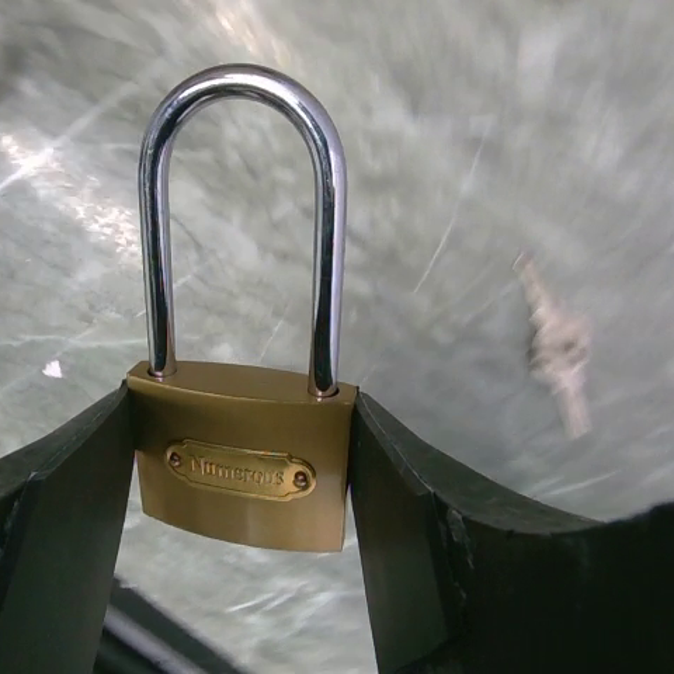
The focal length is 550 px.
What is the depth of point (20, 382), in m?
0.257
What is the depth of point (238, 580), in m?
0.267
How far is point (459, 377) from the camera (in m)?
0.227
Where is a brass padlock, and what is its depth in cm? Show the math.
Location: (242, 445)
Opposite edges: (232, 541), (260, 68)
Size in pixels = sqrt((260 - 232)^2 + (541 - 68)^2) = 474 px
Actual size ≈ 11.2 cm
Depth = focal length * actual size / size in pixels = 550 * 11.2 / 474 = 13.0 cm
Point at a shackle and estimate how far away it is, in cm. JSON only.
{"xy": [254, 83], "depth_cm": 10.8}
